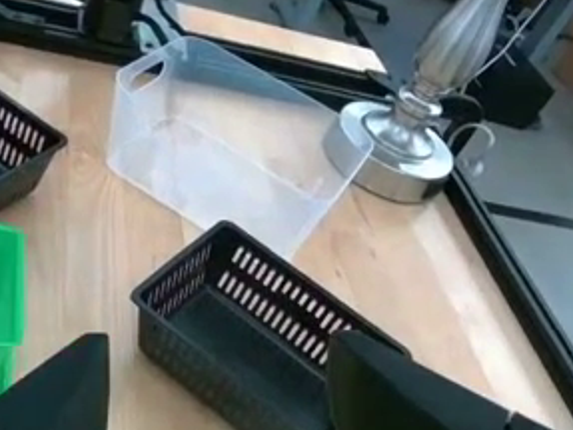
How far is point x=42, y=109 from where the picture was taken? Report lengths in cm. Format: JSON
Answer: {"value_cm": 54.7}
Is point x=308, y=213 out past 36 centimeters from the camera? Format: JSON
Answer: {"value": true}
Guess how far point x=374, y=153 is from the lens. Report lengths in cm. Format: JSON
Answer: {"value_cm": 64.5}
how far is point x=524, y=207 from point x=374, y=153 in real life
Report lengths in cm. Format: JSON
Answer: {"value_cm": 208.4}
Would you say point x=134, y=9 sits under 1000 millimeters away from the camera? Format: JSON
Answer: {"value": true}
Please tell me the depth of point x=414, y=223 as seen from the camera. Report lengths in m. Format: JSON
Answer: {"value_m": 0.641}
